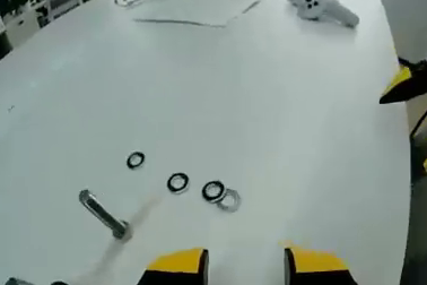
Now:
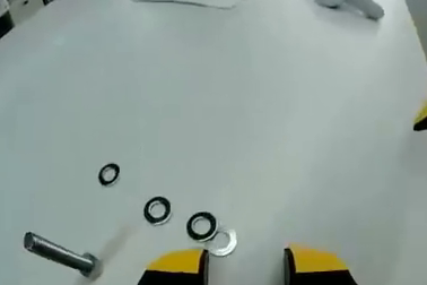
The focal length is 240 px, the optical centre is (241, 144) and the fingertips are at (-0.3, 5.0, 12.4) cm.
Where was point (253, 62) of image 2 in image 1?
[246, 71]
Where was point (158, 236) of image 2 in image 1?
[178, 203]
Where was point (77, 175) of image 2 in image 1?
[105, 164]
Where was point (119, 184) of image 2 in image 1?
[144, 168]
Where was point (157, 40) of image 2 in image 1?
[161, 55]
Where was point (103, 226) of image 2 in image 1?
[132, 199]
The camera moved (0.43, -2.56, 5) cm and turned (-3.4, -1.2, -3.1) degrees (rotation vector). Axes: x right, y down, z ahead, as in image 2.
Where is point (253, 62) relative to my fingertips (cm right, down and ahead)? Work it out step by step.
Same point in image 1: (246, 71)
Lens distortion: small
Corrected for the turn = (246, 71) rotated by (3.4, 1.2, 3.1) degrees = (256, 56)
Parallax in y = 56 - 62 = -6 px, too small to triangulate
Depth by eye ~ 24.3 cm
Right of the camera ~ 1.2 cm
Down from the camera ~ -8.7 cm
From the fingertips = (right, down, depth) - fingertips = (1.2, -8.7, 24.3) - (-0.3, 5.0, 12.4) = (1.5, -13.7, 11.9) cm
Between the fingers? no
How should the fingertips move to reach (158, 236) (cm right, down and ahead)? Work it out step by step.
Same point in image 1: (178, 203)
Lens distortion: too large to triangulate
Depth by eye ~ 13.6 cm
Right of the camera ~ -5.2 cm
Down from the camera ~ 5.8 cm
From the fingertips = (right, down, depth) - fingertips = (-5.2, 5.8, 13.6) - (-0.3, 5.0, 12.4) = (-4.9, 0.8, 1.2) cm
Between the fingers? maybe
